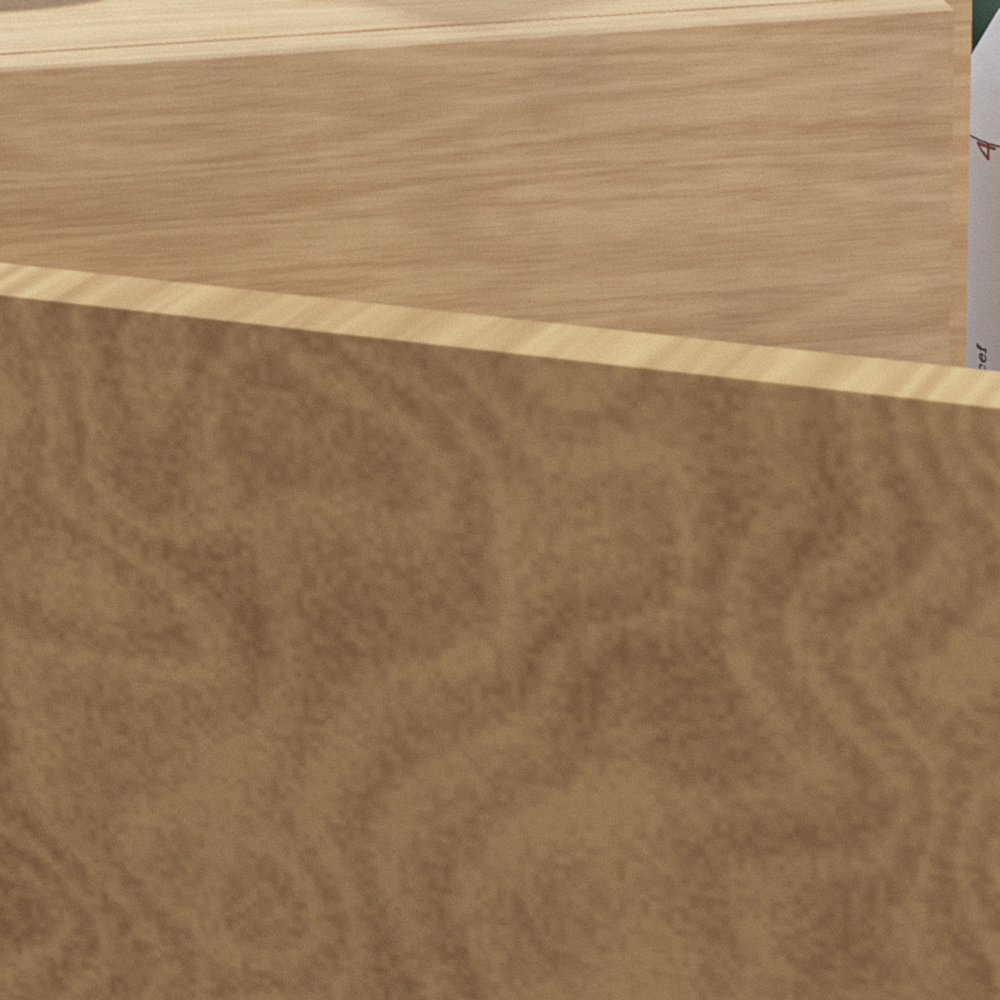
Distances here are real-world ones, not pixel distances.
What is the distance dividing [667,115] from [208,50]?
0.379ft

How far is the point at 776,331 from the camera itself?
2.856ft

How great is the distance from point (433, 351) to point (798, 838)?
12.5 centimetres

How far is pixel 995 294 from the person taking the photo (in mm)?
1098

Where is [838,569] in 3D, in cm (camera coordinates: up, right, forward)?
(-1.4, 6.7, 66.9)

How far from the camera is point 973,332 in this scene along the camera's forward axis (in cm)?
111.2

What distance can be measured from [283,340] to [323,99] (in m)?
0.145

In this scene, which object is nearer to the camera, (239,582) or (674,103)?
(239,582)

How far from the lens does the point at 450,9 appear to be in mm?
861

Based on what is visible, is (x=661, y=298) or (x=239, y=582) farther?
(x=661, y=298)

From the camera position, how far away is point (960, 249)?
88.4cm

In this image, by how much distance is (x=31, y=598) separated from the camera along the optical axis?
75.6 cm

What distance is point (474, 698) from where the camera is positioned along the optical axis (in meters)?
0.716

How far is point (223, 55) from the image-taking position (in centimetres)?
82.7

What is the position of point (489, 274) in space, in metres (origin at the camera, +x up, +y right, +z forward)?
(0.057, -0.003, 0.855)

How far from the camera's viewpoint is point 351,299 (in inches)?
33.58

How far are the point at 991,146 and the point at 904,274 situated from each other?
22.6 centimetres

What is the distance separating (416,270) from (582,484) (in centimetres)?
17.9

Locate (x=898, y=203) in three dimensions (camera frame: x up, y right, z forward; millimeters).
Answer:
(76, 102, 862)

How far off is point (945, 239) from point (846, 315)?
1.25 inches
